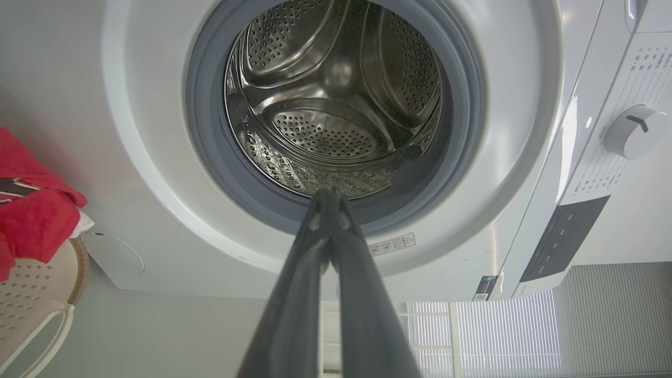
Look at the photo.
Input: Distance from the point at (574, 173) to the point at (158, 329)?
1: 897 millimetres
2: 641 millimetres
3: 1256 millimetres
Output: 1
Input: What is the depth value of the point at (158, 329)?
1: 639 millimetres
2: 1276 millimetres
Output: 1
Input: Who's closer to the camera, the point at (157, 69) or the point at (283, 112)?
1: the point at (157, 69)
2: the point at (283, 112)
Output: 1
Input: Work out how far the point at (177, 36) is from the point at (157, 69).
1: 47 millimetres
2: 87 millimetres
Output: 1
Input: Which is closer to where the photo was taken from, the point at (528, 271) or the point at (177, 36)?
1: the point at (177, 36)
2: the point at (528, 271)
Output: 1
